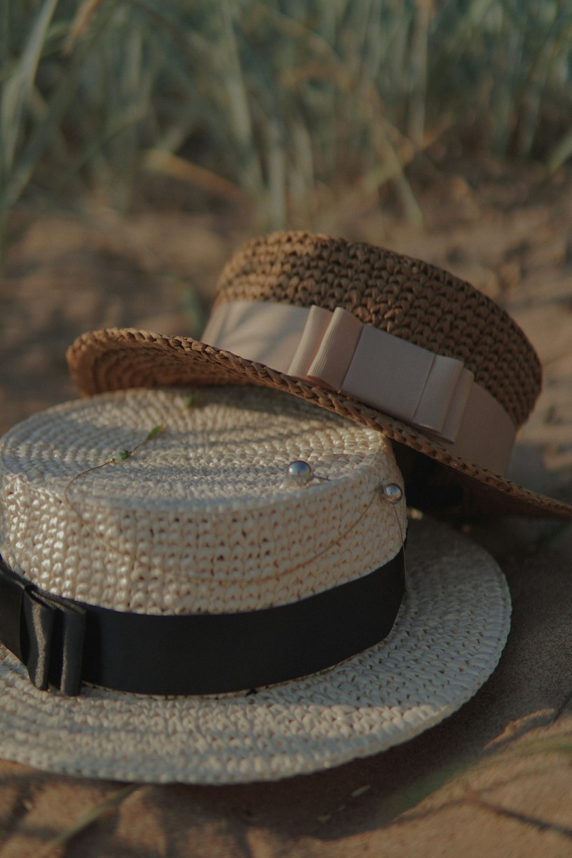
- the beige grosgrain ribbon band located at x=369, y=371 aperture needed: 3.8 centimeters
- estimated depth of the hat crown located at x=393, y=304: 67.6 centimeters
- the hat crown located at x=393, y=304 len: 17.7 centimeters
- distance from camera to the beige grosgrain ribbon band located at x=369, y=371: 65.9 centimeters
